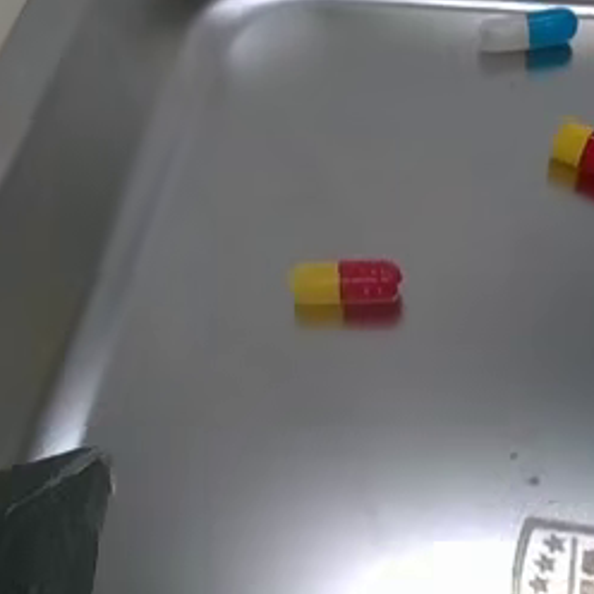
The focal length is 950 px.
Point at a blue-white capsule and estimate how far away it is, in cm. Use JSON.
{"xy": [544, 27], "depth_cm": 19.6}
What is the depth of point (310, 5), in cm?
21.0
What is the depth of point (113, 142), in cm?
18.0
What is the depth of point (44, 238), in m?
0.163
